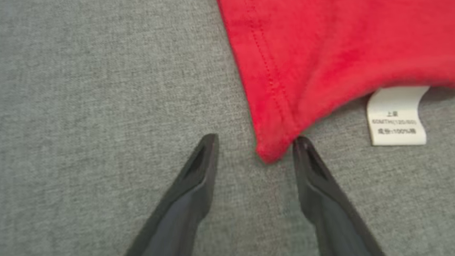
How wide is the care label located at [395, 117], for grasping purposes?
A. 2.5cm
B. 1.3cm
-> A
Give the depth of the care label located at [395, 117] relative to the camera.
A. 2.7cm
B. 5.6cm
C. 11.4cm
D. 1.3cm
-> C
